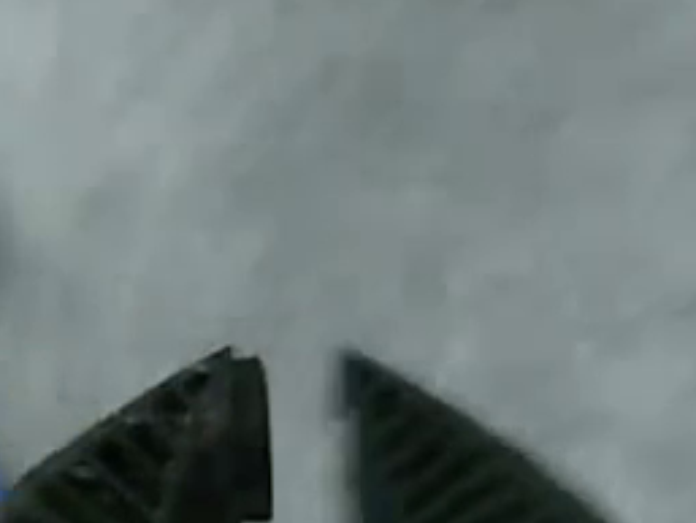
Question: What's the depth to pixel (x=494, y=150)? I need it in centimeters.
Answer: 28 centimeters.

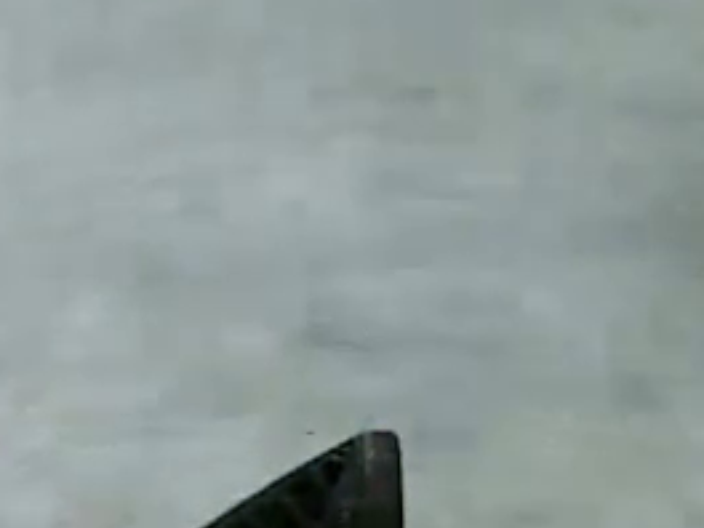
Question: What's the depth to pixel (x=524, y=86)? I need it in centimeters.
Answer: 20 centimeters.

